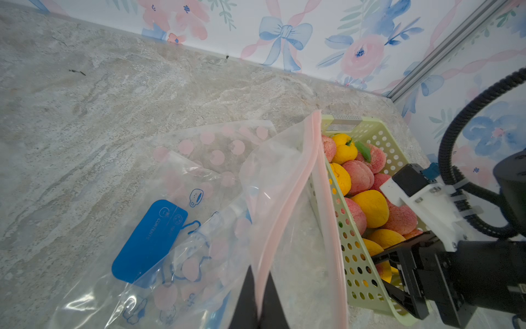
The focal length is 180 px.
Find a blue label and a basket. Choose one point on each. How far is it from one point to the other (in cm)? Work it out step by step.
Blue label: pixel (150, 241), depth ≈ 22.6 cm
Basket: pixel (368, 295), depth ≈ 24.3 cm
Offset across the image ≈ 28.6 cm
Depth offset = 24.3 - 22.6 = 1.7 cm
Total distance = sqrt(offset across the image^2 + depth offset^2) = sqrt(28.6^2 + 1.7^2) = 28.7 cm
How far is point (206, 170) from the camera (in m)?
0.298
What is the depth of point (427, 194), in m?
0.214
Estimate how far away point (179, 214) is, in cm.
25.2
